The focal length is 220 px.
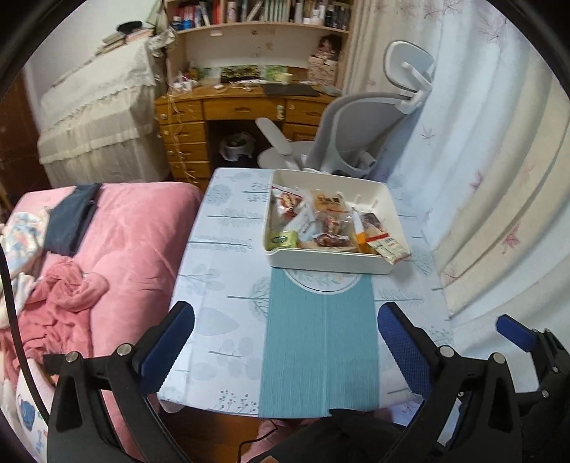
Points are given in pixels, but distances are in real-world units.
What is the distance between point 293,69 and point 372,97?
3.944ft

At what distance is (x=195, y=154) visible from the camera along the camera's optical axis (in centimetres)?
134.5

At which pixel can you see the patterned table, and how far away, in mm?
[221, 285], 446 mm

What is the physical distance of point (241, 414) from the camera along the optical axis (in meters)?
0.295

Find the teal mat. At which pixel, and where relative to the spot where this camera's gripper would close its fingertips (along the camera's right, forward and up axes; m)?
(320, 349), offset (0.072, 0.251, -0.172)

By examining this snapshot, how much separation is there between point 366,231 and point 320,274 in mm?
141

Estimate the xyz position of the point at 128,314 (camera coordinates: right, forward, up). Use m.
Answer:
(-0.453, 0.500, -0.214)

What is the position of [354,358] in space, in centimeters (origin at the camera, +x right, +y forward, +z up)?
(13.9, 37.1, -22.9)

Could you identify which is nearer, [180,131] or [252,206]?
[252,206]

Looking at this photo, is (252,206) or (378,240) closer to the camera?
(378,240)

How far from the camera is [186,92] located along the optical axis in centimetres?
105.8

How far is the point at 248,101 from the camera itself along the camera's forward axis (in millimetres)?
1058

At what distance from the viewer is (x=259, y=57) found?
1.199m

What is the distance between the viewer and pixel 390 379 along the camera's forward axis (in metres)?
0.343

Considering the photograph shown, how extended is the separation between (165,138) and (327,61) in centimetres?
124.3

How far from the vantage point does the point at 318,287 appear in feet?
1.506

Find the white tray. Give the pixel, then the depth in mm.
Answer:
(322, 259), 431 mm

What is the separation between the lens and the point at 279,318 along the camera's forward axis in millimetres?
413

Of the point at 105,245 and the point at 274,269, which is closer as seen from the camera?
the point at 274,269

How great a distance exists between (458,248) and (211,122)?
1.467 m
